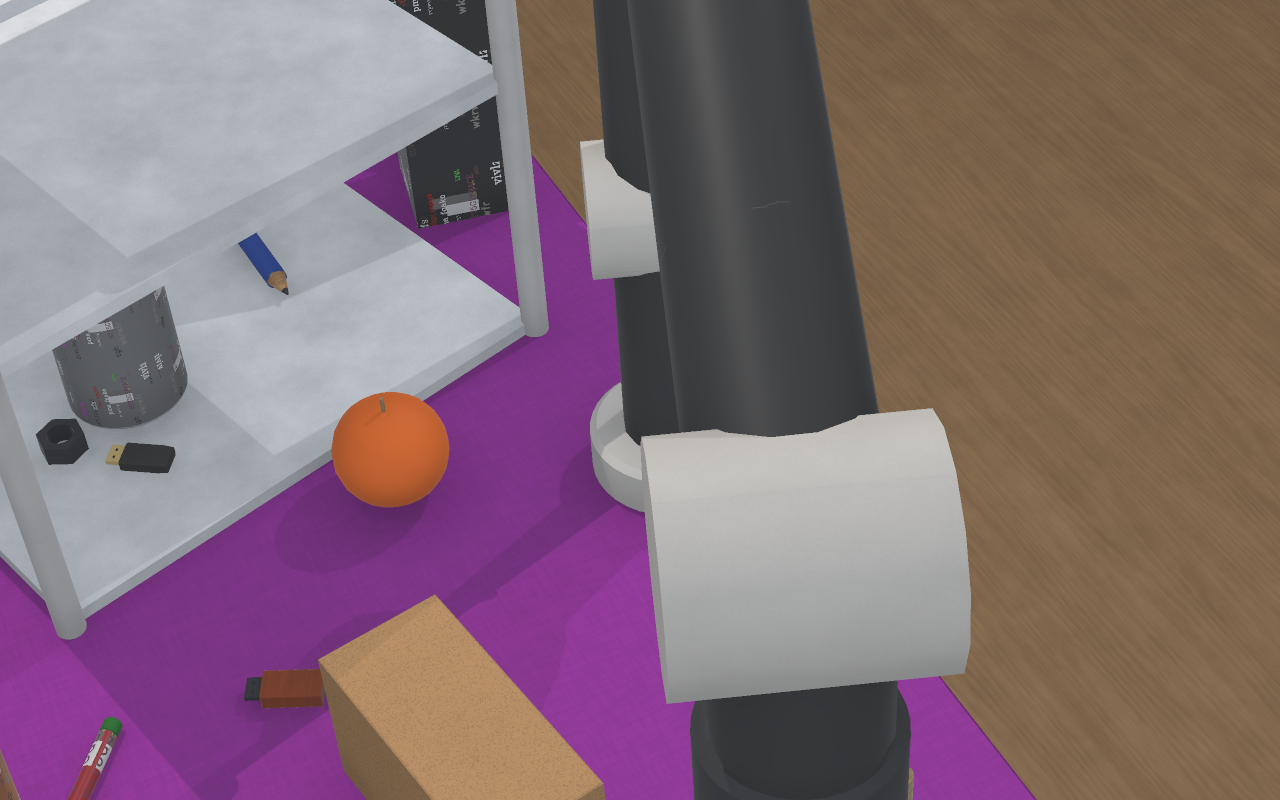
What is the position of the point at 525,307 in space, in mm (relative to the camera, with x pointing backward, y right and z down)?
(-1392, -72, -58)

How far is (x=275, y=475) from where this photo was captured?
1.318 metres

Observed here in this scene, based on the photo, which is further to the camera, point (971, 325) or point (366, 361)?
point (971, 325)

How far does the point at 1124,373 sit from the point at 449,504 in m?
1.391

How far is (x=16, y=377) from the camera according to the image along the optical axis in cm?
139.1

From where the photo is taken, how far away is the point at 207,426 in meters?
1.351

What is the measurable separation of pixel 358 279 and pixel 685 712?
41.2 cm

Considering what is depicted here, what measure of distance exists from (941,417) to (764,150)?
6.160ft

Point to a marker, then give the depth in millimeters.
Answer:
(265, 263), 1438 millimeters

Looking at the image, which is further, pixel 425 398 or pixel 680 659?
pixel 425 398

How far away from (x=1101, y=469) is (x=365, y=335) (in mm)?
1226

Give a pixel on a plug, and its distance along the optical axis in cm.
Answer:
(287, 688), 119.9 cm

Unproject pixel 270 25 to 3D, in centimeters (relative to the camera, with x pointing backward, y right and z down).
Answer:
(-132.4, -22.2, -22.5)

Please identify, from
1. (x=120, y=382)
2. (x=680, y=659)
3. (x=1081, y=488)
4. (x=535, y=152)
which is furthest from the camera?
(x=535, y=152)

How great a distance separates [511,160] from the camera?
1310 mm

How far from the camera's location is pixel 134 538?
1287 mm

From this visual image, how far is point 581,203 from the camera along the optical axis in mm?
2791

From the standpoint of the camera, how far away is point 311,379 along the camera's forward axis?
1.377 m

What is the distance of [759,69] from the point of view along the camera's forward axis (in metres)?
0.650
